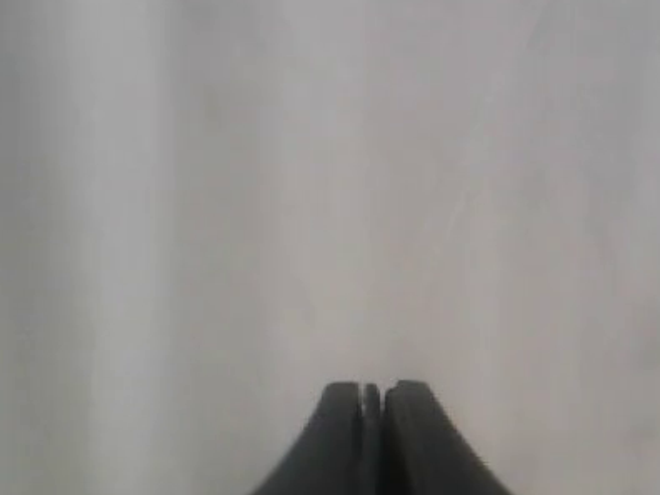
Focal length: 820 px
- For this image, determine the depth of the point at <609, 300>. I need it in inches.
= 36.1
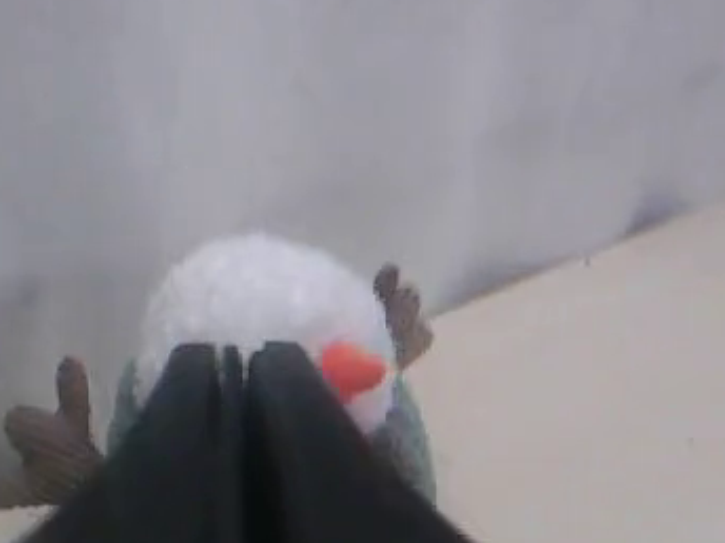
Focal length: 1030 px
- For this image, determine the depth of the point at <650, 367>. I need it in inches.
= 27.5
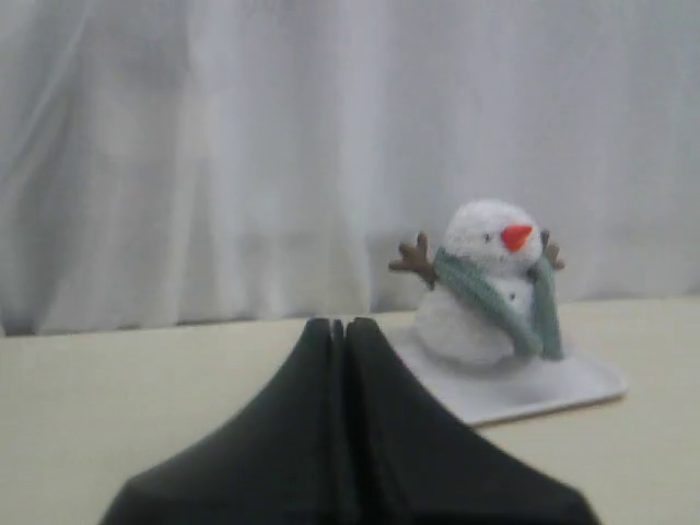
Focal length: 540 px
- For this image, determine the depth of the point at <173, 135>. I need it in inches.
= 24.3
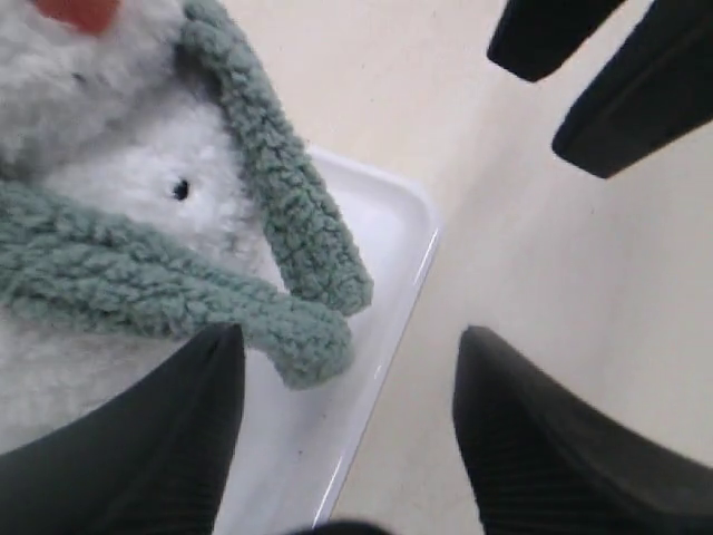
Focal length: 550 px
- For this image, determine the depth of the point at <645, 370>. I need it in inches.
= 10.1
